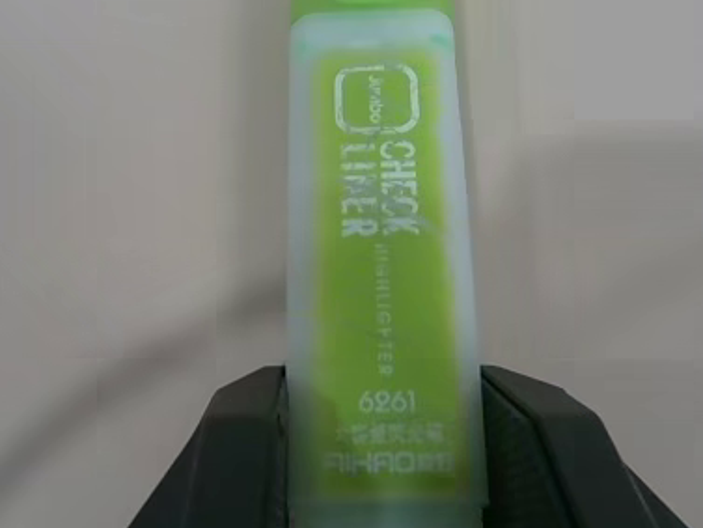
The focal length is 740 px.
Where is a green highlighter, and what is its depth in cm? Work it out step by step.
Pixel: (383, 254)
Edge pixels: (289, 221), (468, 218)
Size in the image = √((468 − 289)² + (221 − 218)²) = 179 px
Physical size ≈ 2.4 cm
Distance from the camera = focal length × physical size / size in the image = 740 × 2.4 / 179 = 9.9 cm
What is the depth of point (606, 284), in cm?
10.0
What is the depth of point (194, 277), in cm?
10.1
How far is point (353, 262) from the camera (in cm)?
9.5
